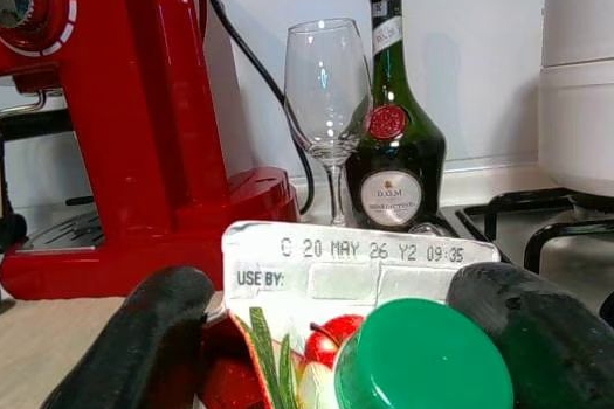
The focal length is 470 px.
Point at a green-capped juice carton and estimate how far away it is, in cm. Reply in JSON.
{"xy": [372, 376], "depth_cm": 6.9}
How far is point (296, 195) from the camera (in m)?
0.454
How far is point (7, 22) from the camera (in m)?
0.321
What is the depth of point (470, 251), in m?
0.111
